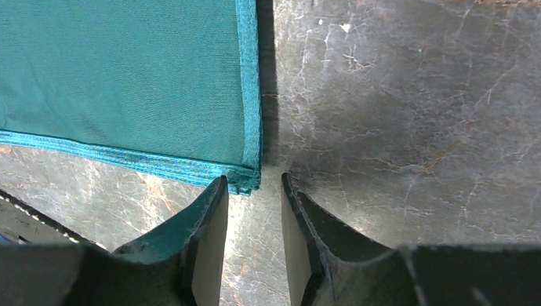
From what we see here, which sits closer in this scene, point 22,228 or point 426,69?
point 426,69

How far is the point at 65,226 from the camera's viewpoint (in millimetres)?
253

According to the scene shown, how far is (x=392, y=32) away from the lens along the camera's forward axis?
11.0 centimetres

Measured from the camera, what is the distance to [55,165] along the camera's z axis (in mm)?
222

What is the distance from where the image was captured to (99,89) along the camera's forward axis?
170 millimetres

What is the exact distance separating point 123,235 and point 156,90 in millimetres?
119

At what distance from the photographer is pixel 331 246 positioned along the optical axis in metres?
0.08

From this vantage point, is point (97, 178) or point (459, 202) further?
point (97, 178)

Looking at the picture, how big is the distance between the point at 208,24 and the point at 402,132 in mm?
84

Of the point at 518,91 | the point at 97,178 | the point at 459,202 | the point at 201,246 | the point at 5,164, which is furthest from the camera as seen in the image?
the point at 5,164

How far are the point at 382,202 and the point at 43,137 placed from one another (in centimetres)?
20.0

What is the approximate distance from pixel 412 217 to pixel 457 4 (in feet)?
0.26

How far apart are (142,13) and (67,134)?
99 millimetres

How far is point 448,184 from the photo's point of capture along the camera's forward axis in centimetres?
12.6

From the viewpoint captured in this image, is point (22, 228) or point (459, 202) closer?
point (459, 202)

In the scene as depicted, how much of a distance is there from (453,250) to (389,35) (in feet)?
0.30

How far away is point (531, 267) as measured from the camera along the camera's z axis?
0.03 meters

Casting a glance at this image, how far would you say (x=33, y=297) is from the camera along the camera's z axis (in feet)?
0.10

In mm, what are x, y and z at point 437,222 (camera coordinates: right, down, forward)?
(65, 27, 134)

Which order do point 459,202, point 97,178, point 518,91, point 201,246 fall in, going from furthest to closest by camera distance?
point 97,178
point 459,202
point 518,91
point 201,246

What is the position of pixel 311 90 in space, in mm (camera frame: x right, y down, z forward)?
(16, -24, 130)

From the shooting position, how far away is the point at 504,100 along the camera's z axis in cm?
10.7

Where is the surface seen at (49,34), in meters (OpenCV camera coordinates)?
(-0.114, -0.061, 0.167)
